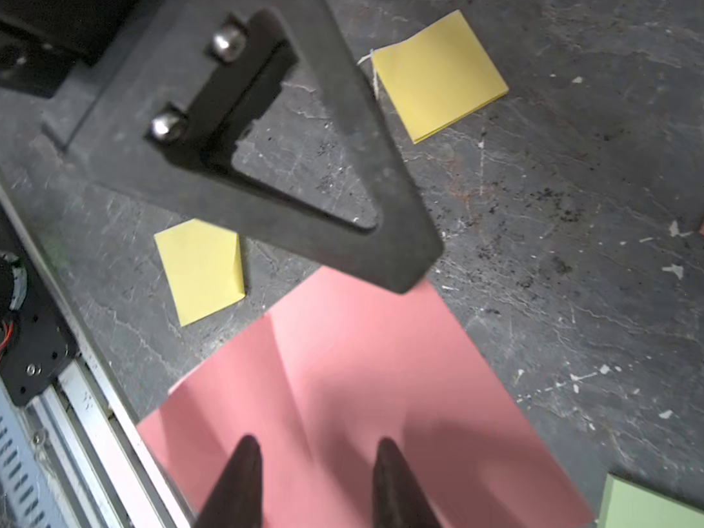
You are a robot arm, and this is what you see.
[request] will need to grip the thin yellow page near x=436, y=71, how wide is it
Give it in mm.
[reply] 79
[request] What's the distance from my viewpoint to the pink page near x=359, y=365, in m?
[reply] 0.105
